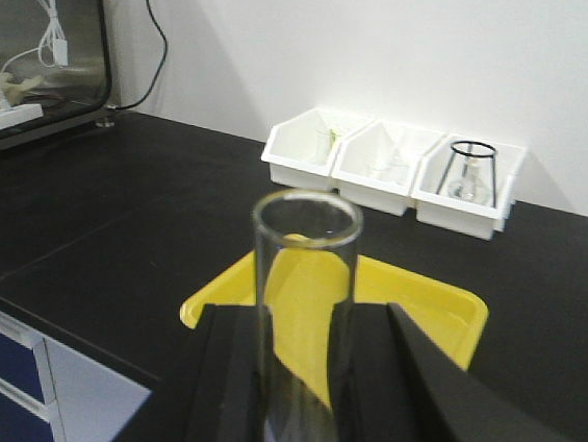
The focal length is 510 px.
Between the spot at (22, 254) and the spot at (88, 68), the one closer to the camera is the spot at (22, 254).
The distance between the camera and the spot at (335, 183) comes out to 102.2 centimetres.
Measured from the camera, the closer of the spot at (303, 307) and the spot at (412, 72) is the spot at (303, 307).
The image puts the spot at (11, 292) at a depth of 72.3 centimetres.
The direct distance between the spot at (11, 292) and the spot at (22, 254) works out to 10.0 centimetres.
From the lens, the spot at (153, 251) is about 82.2 centimetres away.
Taking depth into account, the spot at (303, 307) and the spot at (153, 251) are 75.1 centimetres apart.
